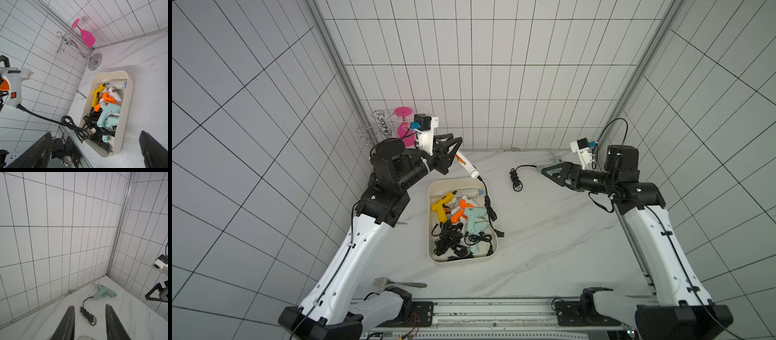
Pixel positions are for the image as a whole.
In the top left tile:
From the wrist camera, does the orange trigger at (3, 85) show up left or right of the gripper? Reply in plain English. To bring the tool in line with the orange trigger at (3, 85), nudge it left.
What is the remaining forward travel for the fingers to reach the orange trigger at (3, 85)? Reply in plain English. The orange trigger at (3, 85) lies ahead of the gripper tips, along the gripper axis, by 16.0 centimetres.
